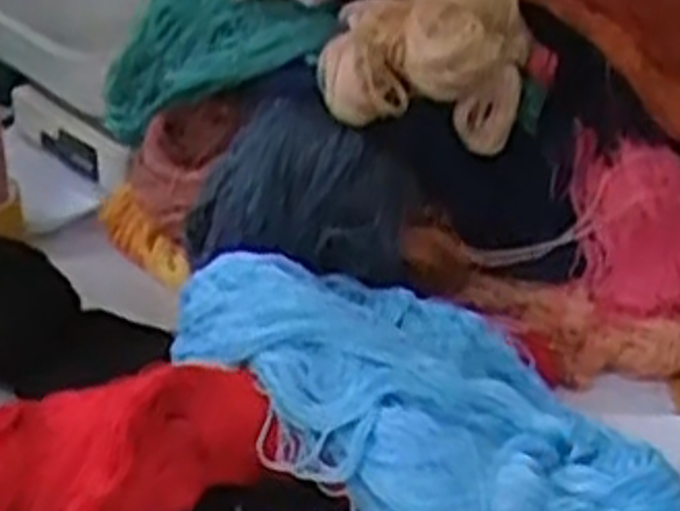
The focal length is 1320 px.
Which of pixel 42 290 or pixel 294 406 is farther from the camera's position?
pixel 42 290

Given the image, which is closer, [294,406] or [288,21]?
[294,406]

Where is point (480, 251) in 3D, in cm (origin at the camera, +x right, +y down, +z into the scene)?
(11.3, -0.3, 105.2)

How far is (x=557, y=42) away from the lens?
1103 mm

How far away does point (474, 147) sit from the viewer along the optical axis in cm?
104.5

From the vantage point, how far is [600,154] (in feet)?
3.452

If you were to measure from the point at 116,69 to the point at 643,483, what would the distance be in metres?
0.586

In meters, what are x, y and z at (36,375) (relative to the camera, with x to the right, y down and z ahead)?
(-0.221, 0.087, 0.973)

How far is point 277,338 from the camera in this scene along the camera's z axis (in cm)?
86.7

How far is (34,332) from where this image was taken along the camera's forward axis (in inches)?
38.73

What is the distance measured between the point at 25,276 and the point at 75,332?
56 millimetres

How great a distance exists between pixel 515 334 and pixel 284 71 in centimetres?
27.8

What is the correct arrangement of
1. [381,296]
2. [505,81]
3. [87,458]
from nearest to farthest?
1. [87,458]
2. [381,296]
3. [505,81]

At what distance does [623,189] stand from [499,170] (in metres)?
0.100

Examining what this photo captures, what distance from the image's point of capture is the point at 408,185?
3.335 feet

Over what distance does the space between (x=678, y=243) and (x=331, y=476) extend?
0.379 metres

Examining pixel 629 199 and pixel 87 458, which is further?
pixel 629 199

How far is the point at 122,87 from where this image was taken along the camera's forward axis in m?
1.129

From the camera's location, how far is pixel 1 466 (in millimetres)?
796

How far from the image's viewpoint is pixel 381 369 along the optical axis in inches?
33.69

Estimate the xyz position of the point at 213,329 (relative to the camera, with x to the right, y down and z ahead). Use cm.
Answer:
(-8.6, 5.1, 90.5)

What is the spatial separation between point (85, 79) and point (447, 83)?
0.396m

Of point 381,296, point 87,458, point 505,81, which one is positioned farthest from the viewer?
point 505,81
